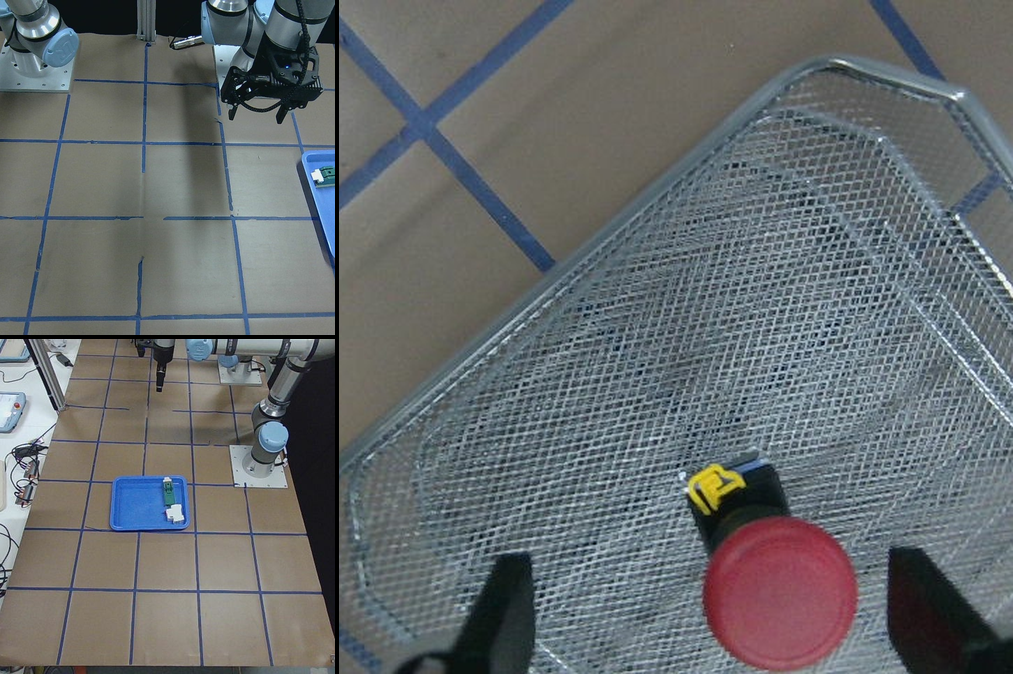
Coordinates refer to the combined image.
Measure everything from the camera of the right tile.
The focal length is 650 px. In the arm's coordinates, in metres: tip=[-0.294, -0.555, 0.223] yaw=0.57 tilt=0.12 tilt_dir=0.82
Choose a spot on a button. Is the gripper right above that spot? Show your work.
Button: pixel (775, 584)
Where the gripper would land: (640, 411)
Gap right in the image ≈ 0.020 m
Gap up in the image ≈ -0.009 m
Image right, in the arm's axes = (cos(yaw), sin(yaw)) = (cos(0.57), sin(0.57)) = (0.842, 0.540)
Image up, in the arm's axes = (-sin(yaw), cos(yaw)) = (-0.540, 0.842)
Move = gap right · image right + gap up · image up = 0.020 · (0.842, 0.540) + (-0.009) · (-0.540, 0.842) = (0.022, 0.003) m
New position = tip + move = (-0.294, -0.555) + (0.022, 0.003) = (-0.272, -0.552) m
Distance to move = √(0.022² + 0.003²) = 0.022 m
Lined up (within 0.02 m)? 0.022 ≥ 0.02, so no
